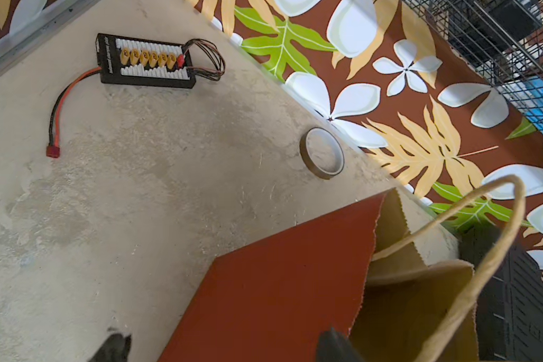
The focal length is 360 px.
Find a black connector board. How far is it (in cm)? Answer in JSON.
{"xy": [119, 72], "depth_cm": 48.5}
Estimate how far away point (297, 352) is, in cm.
20.2
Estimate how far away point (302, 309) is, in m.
0.228
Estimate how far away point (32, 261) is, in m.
0.362
